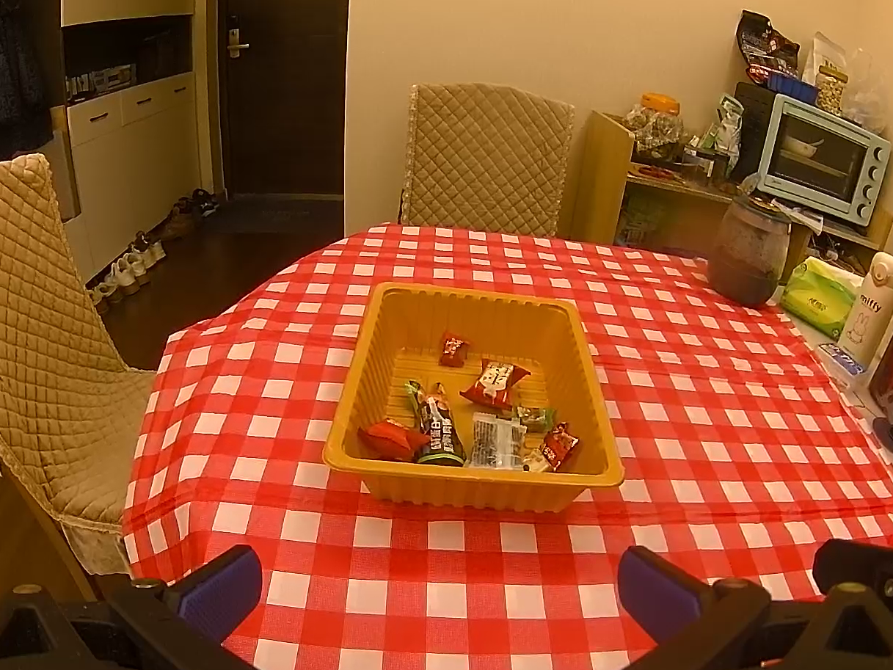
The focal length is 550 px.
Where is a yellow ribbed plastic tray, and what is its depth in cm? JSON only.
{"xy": [538, 335], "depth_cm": 58.9}
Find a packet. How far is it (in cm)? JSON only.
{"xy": [497, 379], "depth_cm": 52.3}
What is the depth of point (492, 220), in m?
1.44
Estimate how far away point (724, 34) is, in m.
1.21
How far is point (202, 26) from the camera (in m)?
2.38
